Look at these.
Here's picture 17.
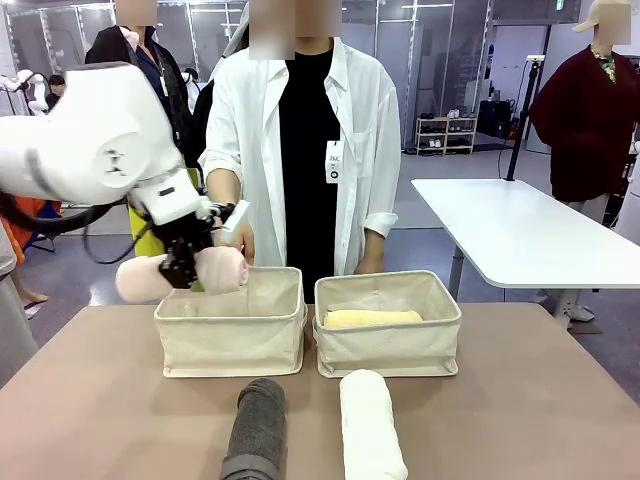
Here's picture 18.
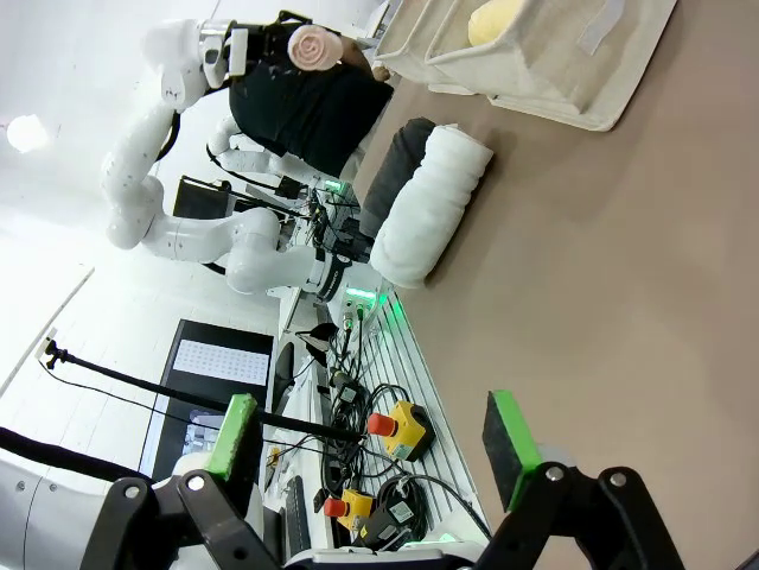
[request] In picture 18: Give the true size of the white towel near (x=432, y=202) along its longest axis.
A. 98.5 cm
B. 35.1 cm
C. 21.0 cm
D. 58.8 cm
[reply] C. 21.0 cm
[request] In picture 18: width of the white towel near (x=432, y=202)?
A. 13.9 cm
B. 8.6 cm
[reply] B. 8.6 cm
